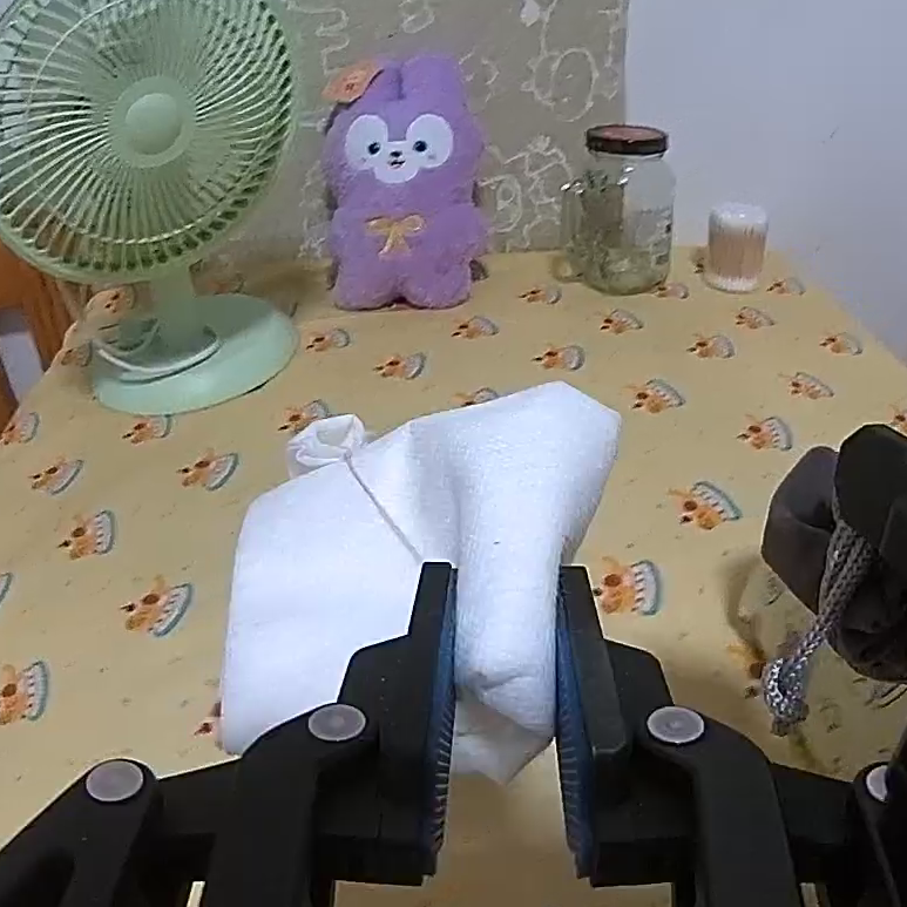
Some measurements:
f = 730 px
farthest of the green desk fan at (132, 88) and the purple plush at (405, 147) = The purple plush
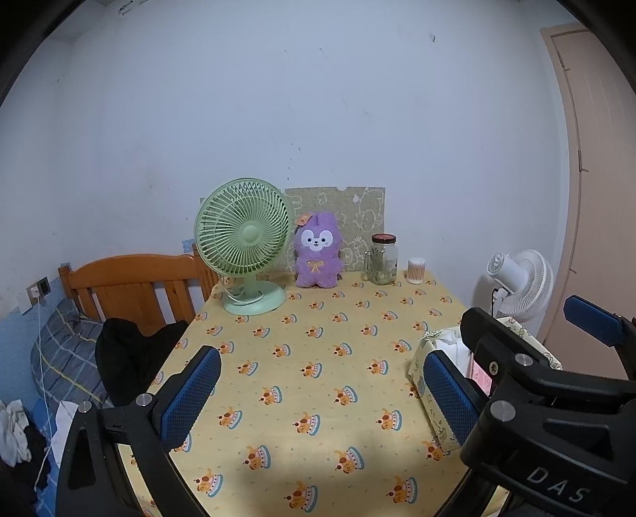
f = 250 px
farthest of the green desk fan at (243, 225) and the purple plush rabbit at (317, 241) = The purple plush rabbit
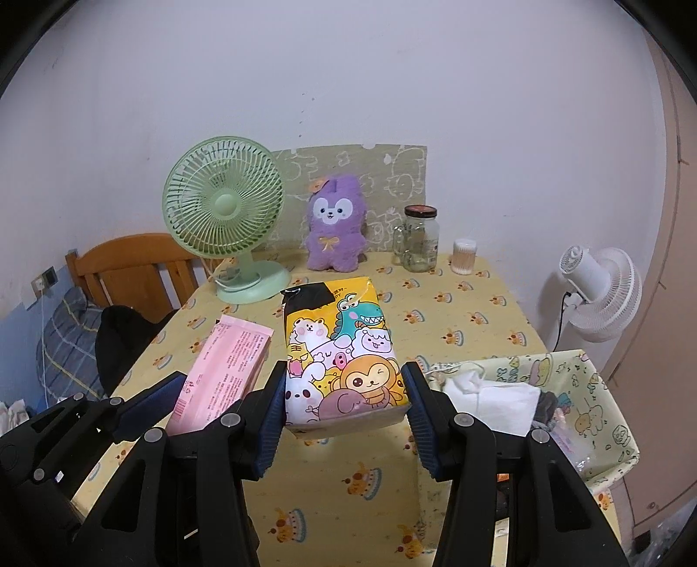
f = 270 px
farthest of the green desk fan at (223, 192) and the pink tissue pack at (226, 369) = The green desk fan
